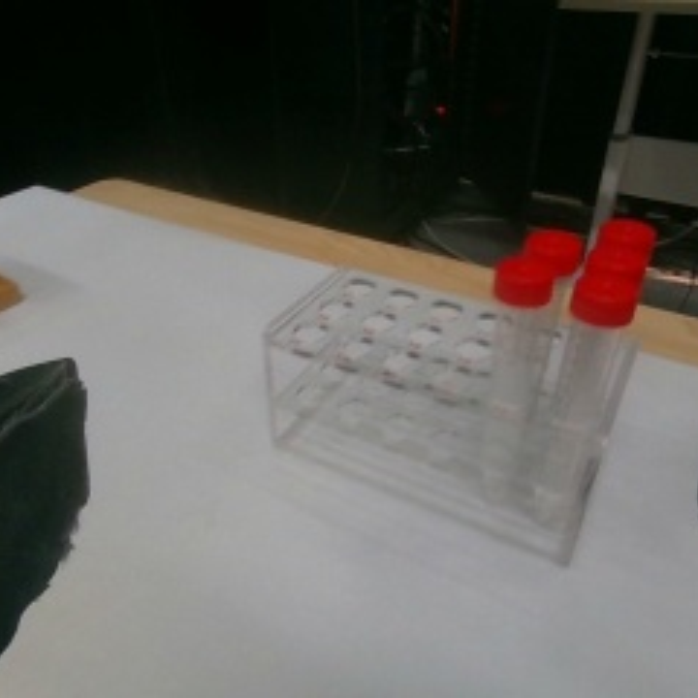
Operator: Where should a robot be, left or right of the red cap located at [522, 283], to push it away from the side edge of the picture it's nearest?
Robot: Right
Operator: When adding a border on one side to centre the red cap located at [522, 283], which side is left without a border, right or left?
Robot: Left
